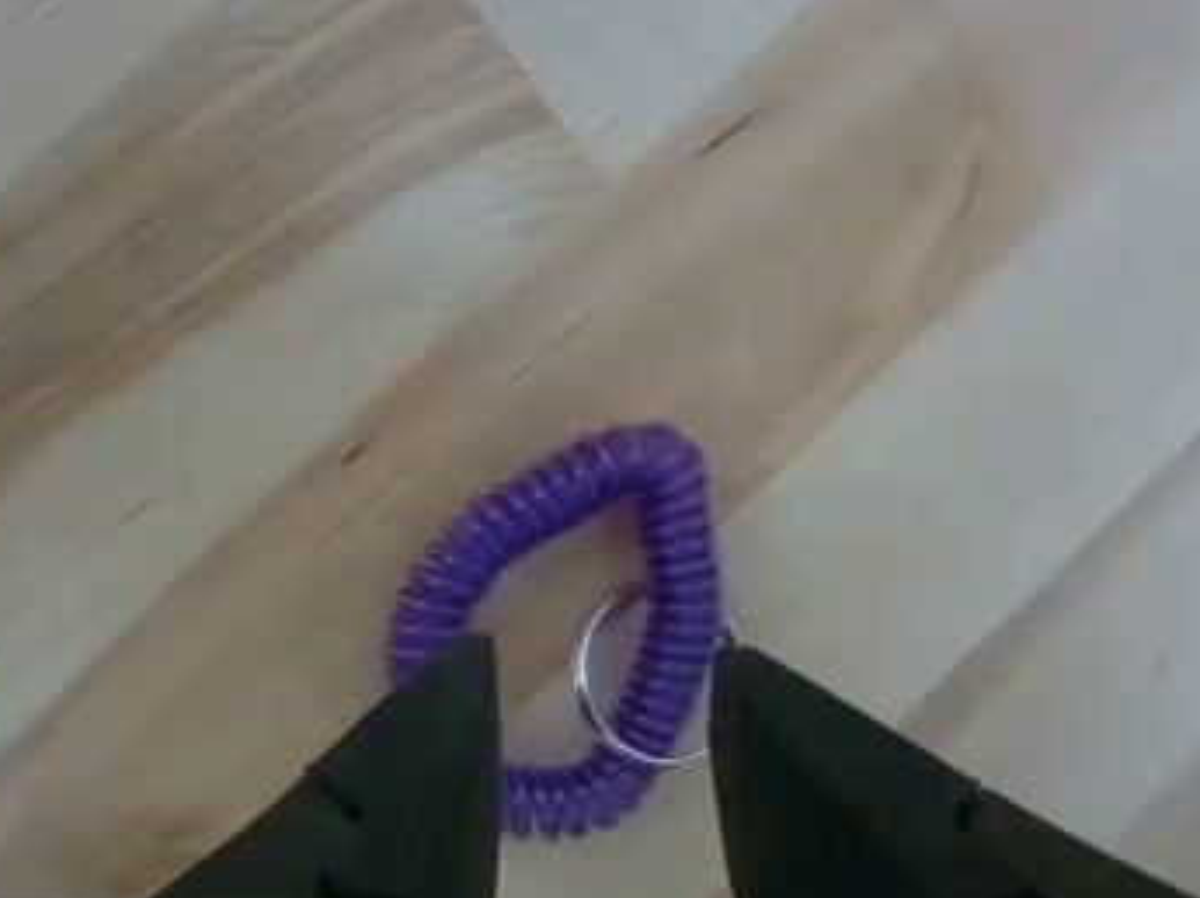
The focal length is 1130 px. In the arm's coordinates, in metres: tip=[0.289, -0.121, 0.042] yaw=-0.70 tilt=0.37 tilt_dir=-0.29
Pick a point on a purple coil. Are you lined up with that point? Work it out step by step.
Purple coil: at (627, 464)
Going straight down, the gripper lands at: (507, 594)
Error right in the image ≈ 0.013 m
Error up in the image ≈ 0.017 m
Image right, in the arm's axes = (cos(yaw), sin(yaw)) = (cos(-0.70), sin(-0.70)) = (0.765, -0.644)
Image up, in the arm's axes = (-sin(yaw), cos(yaw)) = (0.644, 0.765)
Move = error right · image right + error up · image up = 0.013 · (0.765, -0.644) + 0.017 · (0.644, 0.765) = (0.021, 0.005) m
Target = tip + move = (0.289, -0.121) + (0.021, 0.005) = (0.310, -0.116) m
Length of the move = √(0.021² + 0.005²) = 0.022 m
Lined up (within 0.02 m)? 0.022 ≥ 0.02, so no
